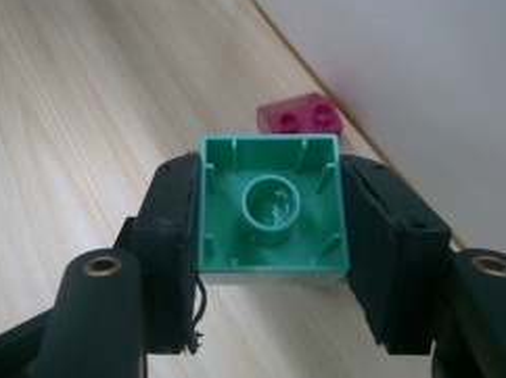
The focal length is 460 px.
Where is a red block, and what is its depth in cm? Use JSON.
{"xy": [302, 113], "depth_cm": 20.4}
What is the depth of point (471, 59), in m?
0.133
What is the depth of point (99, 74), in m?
0.259
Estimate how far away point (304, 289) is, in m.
0.199
